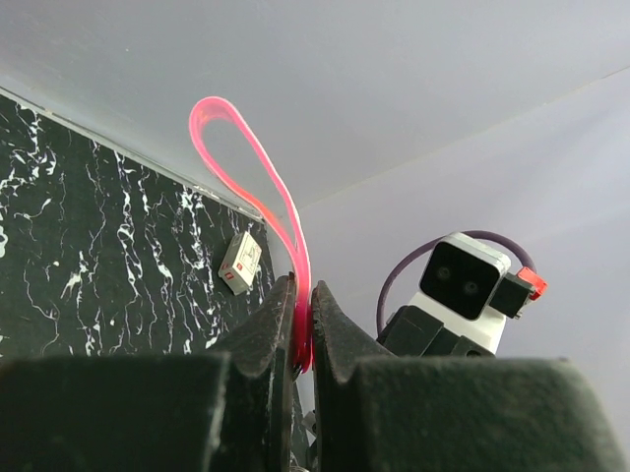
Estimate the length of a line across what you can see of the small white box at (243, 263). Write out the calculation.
Real size ≈ 6.4 cm
Edges: (225, 256), (256, 269)
Size in pixels = sqrt((256 - 225)^2 + (269 - 256)^2) = 34 px
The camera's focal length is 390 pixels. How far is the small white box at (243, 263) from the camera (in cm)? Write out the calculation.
Distance = focal length * real size / size in pixels = 390 * 6.4 / 34 = 73.4 cm
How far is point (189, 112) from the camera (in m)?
0.580
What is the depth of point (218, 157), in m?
0.692
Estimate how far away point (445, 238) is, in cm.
23.9
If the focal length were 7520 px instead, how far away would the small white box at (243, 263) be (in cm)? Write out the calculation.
Distance = focal length * real size / size in pixels = 7520 * 6.4 / 34 = 1415.5 cm
